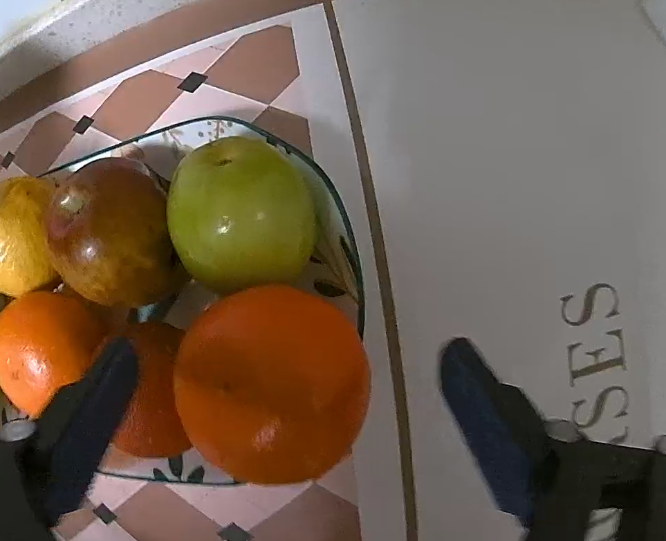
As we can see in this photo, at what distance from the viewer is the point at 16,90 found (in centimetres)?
24.3

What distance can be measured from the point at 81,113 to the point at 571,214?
0.282 meters

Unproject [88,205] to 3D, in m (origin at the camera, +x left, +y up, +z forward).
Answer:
(0.089, 0.022, 0.137)

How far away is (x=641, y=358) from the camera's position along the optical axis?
150 mm

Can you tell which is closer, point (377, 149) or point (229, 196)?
point (229, 196)

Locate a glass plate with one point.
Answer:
[332,201]

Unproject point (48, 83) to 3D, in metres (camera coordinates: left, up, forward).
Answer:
(0.203, 0.132, 0.236)

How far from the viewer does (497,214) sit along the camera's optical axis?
0.170 m

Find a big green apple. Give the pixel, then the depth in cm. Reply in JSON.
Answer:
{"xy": [241, 210], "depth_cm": 12.7}

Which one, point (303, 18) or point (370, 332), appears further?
point (303, 18)

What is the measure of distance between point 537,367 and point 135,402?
0.153 metres

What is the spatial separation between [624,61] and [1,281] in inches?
12.89

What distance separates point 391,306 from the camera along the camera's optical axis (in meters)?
0.175

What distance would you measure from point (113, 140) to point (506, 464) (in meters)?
0.244

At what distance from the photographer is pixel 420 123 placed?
0.182 meters

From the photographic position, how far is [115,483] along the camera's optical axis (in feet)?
0.622

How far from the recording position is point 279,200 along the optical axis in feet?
0.425

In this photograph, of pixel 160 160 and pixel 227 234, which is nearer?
pixel 227 234

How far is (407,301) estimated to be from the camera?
6.86 inches

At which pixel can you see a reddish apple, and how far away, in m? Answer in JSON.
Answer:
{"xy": [106, 231], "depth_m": 0.137}

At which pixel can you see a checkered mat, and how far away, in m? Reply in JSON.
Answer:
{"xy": [180, 538], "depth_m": 0.179}
